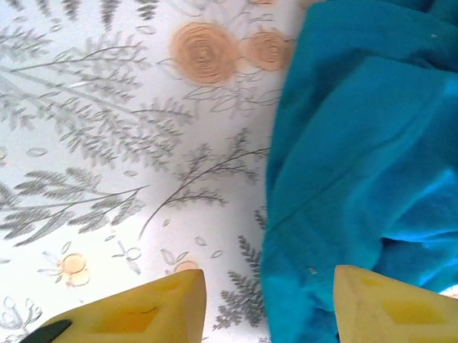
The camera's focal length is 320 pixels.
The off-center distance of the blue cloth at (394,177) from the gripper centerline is 2.5 inches right.
